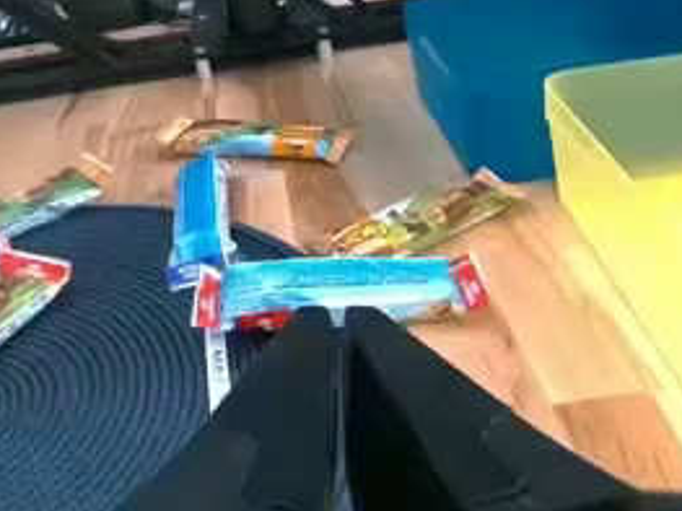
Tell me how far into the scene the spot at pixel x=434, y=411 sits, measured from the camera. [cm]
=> I'd say 7.6 centimetres.
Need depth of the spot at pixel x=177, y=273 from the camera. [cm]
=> Roughly 43.5 centimetres.
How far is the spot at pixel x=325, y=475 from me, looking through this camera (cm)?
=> It's 6.5 centimetres away.
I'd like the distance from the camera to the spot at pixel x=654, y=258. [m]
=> It's 0.350 metres away.
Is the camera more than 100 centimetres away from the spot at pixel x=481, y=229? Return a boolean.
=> false
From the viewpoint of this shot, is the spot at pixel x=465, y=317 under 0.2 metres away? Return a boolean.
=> false
